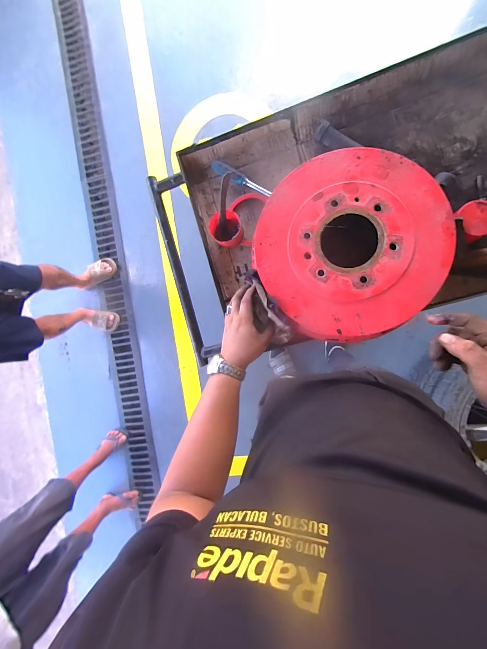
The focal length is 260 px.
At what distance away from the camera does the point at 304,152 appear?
545mm

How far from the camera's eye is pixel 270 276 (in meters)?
0.47

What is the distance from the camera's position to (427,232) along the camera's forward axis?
0.42 metres

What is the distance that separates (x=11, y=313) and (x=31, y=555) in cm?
96.8

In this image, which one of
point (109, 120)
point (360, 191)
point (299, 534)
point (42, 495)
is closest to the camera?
point (299, 534)

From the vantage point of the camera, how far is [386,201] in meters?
0.43

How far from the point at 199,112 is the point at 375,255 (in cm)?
138.6

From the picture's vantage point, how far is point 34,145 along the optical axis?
154.2 cm

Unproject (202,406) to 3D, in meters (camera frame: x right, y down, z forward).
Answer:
(-0.070, 0.139, 0.445)

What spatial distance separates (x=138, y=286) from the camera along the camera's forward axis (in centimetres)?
152.1

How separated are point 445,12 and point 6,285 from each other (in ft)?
7.84

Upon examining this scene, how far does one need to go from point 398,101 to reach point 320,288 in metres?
0.41

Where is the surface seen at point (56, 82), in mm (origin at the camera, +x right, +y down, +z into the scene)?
(-1055, -1366, 1475)

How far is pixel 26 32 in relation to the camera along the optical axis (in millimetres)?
1473

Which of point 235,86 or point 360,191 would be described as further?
point 235,86

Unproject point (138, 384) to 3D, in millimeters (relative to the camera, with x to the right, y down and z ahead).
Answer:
(-625, 356, 1547)

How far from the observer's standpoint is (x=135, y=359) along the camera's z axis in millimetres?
1545

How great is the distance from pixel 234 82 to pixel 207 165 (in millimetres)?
1195

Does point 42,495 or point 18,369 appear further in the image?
point 18,369

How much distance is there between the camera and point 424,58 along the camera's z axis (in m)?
0.48

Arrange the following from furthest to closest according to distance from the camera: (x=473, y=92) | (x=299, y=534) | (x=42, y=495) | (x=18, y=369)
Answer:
(x=18, y=369) → (x=42, y=495) → (x=473, y=92) → (x=299, y=534)

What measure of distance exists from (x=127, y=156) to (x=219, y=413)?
1698 millimetres

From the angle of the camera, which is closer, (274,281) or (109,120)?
(274,281)
